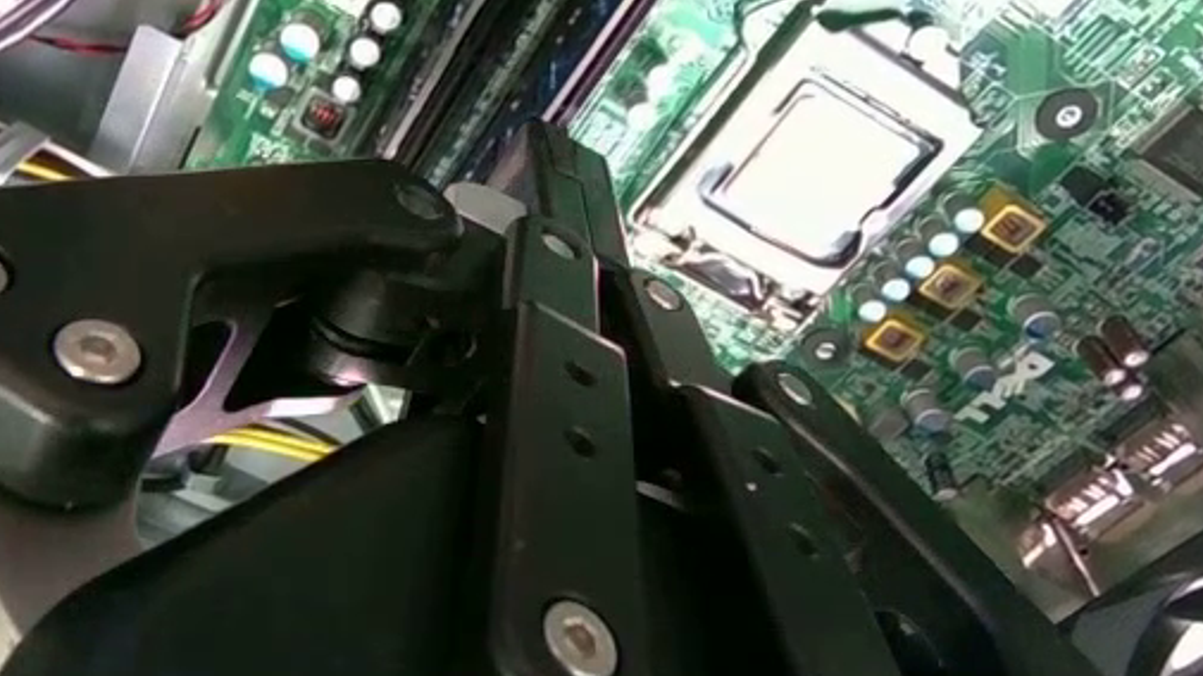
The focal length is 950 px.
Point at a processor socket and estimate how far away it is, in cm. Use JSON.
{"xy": [827, 139], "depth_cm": 19.6}
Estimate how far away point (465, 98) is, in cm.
20.1
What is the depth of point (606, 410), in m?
0.09
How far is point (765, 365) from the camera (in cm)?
12.4
